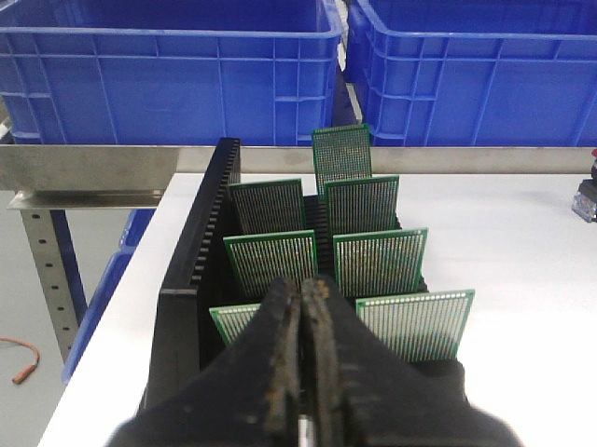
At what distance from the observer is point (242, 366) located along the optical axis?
77 millimetres

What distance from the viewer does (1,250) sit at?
1.668m

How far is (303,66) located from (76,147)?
30.2cm

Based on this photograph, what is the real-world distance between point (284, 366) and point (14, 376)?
1.375 meters

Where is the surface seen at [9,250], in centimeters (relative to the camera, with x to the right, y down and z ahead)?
(-104.4, 17.4, 166.4)

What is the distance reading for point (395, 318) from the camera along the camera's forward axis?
0.807 ft

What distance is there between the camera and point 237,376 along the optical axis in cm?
7.3

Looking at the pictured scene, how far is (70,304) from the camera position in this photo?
84.9cm

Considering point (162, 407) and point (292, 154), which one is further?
point (292, 154)

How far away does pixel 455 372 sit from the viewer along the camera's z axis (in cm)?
27.8

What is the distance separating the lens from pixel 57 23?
699 millimetres

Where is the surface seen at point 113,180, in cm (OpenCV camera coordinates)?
(-24.7, -3.0, 61.0)

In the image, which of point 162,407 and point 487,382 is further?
point 487,382

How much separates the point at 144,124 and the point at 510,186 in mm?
474

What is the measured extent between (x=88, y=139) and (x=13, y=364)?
3.050 ft

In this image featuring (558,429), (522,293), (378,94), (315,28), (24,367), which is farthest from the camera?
(24,367)

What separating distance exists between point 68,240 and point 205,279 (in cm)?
65.4

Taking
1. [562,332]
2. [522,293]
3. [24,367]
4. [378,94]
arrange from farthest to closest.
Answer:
1. [24,367]
2. [378,94]
3. [522,293]
4. [562,332]

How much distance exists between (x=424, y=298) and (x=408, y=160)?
403 mm

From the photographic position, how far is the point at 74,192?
0.626 meters

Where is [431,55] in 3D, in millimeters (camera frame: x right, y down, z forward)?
(155, -173, 540)

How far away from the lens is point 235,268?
1.057ft
